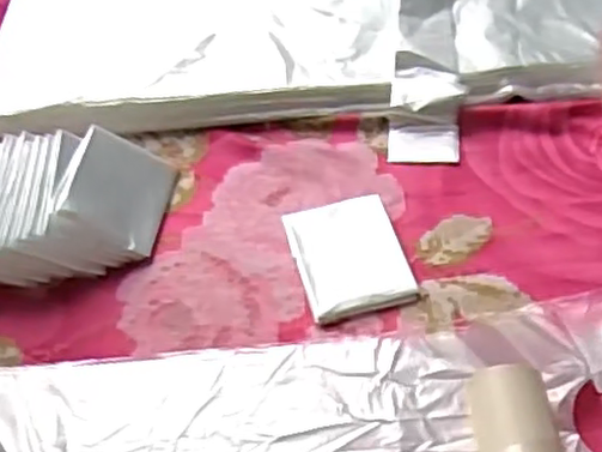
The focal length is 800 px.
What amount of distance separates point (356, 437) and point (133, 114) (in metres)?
0.284

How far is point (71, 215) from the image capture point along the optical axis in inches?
19.19

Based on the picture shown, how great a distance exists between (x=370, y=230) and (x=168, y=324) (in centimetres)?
13.4

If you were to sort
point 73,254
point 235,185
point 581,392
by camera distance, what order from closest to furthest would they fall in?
point 581,392 < point 73,254 < point 235,185

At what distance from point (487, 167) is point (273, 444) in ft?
0.774

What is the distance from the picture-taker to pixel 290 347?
453mm

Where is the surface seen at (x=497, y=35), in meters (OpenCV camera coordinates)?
(0.146, -0.142, 0.586)

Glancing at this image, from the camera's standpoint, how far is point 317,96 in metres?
0.573

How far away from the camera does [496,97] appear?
1.817 ft

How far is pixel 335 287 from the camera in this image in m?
0.472

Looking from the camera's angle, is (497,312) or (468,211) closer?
(497,312)

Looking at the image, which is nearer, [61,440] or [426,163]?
[61,440]

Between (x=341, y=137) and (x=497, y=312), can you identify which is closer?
(x=497, y=312)

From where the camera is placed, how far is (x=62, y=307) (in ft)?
1.601

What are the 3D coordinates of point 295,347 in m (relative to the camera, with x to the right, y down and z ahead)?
(-0.003, 0.068, 0.452)

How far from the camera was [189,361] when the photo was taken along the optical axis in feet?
1.487

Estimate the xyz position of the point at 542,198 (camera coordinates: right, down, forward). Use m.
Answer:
(0.156, -0.018, 0.506)

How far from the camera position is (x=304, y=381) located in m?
0.434

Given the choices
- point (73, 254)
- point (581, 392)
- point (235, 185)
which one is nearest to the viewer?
point (581, 392)

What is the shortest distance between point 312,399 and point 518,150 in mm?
229

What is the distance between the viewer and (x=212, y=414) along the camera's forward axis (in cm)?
42.9

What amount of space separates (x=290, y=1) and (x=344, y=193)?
0.629 ft

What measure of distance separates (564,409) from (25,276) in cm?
31.9
